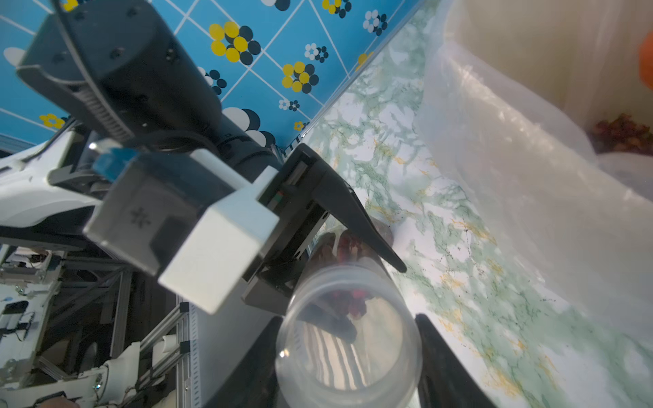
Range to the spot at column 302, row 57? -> 0.559 m
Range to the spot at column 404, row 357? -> 0.075 m
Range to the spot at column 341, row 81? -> 0.639 m
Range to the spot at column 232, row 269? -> 0.071 m
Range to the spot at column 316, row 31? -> 0.534 m
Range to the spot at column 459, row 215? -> 0.358 m
